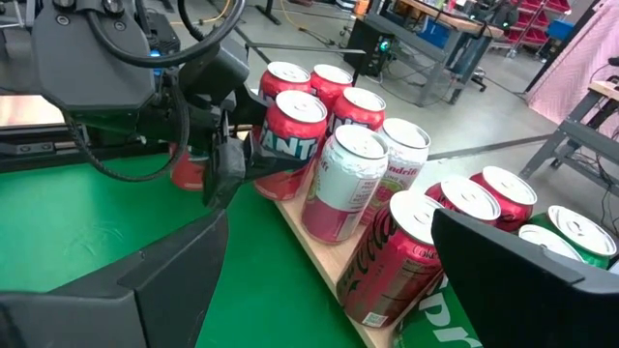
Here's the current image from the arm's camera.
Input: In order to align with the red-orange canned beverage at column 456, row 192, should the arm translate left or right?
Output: Horizontally, the red-orange canned beverage at column 456, row 192 is offset from the gripper to the right.
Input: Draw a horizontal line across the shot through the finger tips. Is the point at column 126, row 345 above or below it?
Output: The point at column 126, row 345 appears below the finger tips in the shot.
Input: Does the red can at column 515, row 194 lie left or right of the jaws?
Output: To center on the red can at column 515, row 194, the arm must translate right.
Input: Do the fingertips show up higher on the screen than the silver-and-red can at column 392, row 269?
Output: Yes.
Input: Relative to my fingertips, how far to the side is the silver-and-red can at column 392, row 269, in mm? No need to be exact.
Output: Lining my fingers up with the silver-and-red can at column 392, row 269 takes a sideways move of 52 millimetres to the right.
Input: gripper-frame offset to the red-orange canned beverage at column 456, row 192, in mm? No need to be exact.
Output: In gripper coordinates, the offset from the fingertips to the red-orange canned beverage at column 456, row 192 is 119 millimetres to the right, 58 millimetres down and 154 millimetres forward.
